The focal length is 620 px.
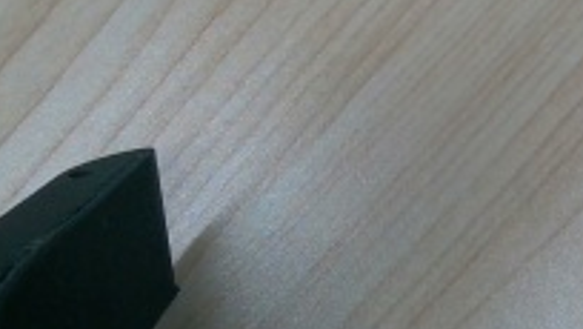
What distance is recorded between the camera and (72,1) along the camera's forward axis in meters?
0.132

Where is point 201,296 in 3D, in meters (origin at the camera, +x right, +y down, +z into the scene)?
(-0.014, 0.021, 0.102)

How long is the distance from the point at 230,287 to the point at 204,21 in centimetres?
5.3

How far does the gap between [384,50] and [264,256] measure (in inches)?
1.74

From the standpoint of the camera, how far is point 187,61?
0.122 metres

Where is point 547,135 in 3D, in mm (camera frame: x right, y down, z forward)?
(45, -5, 103)

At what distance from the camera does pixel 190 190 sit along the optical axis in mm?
110

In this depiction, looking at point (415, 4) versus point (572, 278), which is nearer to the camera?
point (572, 278)

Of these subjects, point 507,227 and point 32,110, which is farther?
point 32,110

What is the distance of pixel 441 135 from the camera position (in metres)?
0.107

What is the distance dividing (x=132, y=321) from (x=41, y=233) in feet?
0.061

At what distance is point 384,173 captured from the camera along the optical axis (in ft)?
0.346

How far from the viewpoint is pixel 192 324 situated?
10.0cm

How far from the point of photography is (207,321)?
10.0 centimetres

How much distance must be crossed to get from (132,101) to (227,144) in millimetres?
20

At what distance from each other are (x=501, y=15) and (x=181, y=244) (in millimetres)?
72

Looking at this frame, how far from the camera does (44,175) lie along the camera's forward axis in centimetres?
11.6

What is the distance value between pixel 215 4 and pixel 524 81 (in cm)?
6.2

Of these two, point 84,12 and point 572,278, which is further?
point 84,12

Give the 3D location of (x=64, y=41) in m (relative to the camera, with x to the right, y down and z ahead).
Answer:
(-0.042, -0.023, 0.128)

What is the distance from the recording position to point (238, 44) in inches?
4.79
